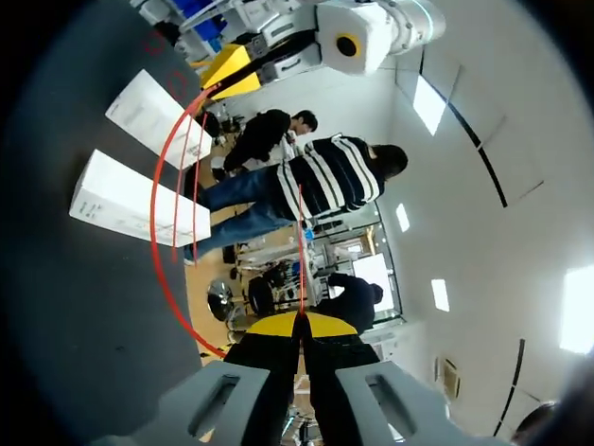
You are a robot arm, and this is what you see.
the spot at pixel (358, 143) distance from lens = 1.0 metres
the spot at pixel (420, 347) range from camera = 3.1 metres
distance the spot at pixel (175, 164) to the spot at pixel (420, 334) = 4.8 metres
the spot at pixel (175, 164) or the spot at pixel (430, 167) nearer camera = the spot at pixel (175, 164)
